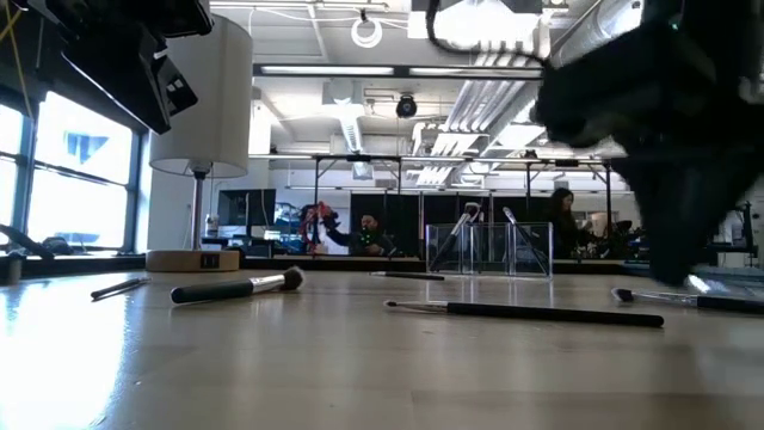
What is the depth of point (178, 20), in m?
0.339
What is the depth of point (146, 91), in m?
0.297
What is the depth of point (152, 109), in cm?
29.7
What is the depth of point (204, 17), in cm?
33.9
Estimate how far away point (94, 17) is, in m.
0.282
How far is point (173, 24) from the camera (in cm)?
34.1
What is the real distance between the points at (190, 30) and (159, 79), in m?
0.057
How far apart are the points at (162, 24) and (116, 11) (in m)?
0.054
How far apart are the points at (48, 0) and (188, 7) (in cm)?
9.4
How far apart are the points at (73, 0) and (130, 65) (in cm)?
4.9
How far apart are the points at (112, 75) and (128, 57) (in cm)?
1.8
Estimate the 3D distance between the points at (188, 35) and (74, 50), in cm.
10.4
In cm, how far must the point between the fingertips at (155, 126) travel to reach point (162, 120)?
0.8
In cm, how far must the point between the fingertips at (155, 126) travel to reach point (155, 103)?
1.8
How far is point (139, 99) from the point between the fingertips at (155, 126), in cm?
2.2
